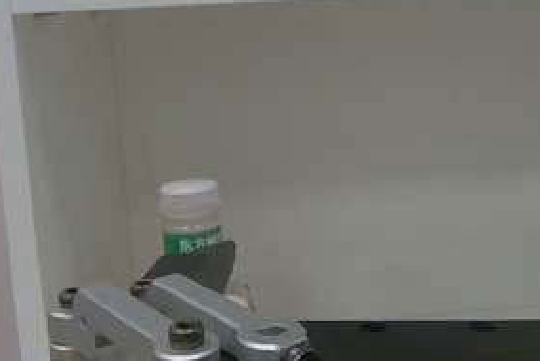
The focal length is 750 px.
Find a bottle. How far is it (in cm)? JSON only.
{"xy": [189, 205], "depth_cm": 51.4}
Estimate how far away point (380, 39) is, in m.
0.738
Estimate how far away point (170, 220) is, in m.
0.510
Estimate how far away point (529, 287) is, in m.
0.782
